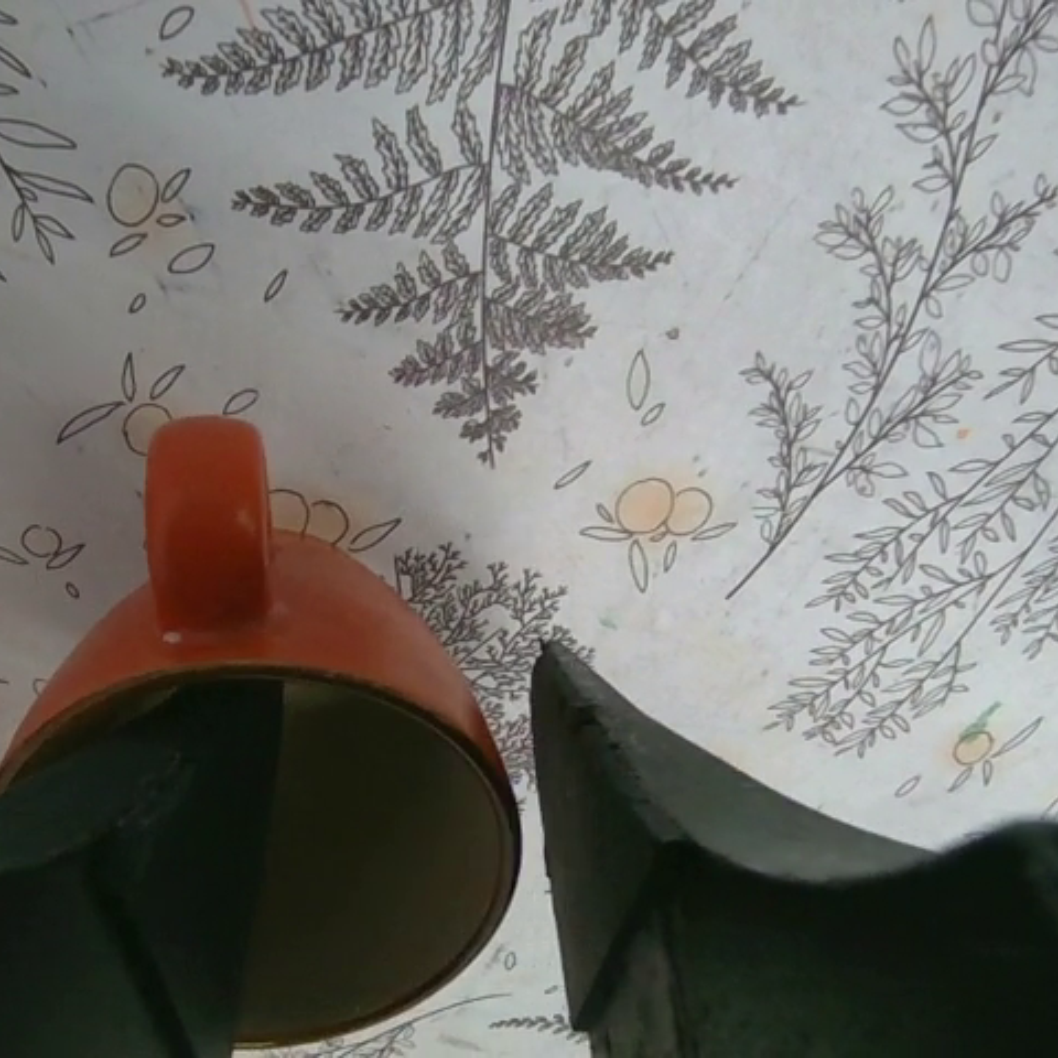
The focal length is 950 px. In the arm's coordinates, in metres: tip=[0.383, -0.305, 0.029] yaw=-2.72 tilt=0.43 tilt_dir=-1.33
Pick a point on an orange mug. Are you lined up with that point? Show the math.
Orange mug: pixel (395, 838)
Going straight down, the gripper lands at: (402, 658)
Error right in the image ≈ -0.004 m
Error up in the image ≈ -0.010 m
Image right, in the arm's axes = (cos(yaw), sin(yaw)) = (cos(-2.72), sin(-2.72)) = (-0.912, -0.409)
Image up, in the arm's axes = (-sin(yaw), cos(yaw)) = (0.409, -0.912)
Move = error right × image right + error up × image up = -0.004 × (-0.912, -0.409) + (-0.010) × (0.409, -0.912) = (0.000, 0.011) m
Target = tip + move = (0.383, -0.305) + (0.000, 0.011) = (0.383, -0.294) m
Distance to move = √(0.000² + 0.011²) = 0.011 m
Lined up (within 0.02 m)? 0.011 < 0.02, so yes
